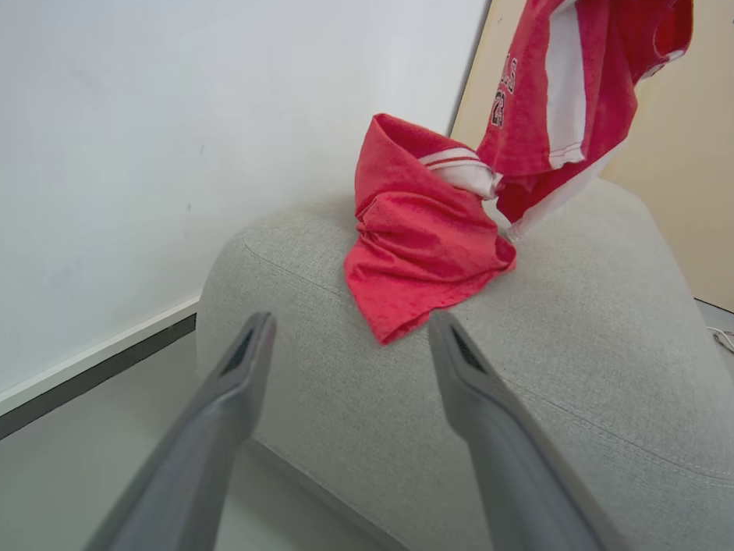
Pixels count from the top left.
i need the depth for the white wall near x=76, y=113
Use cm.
41 cm
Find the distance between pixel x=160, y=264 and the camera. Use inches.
24 in
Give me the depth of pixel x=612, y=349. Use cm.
33 cm
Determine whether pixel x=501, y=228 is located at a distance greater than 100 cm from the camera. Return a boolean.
False
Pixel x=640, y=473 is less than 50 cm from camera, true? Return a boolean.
True
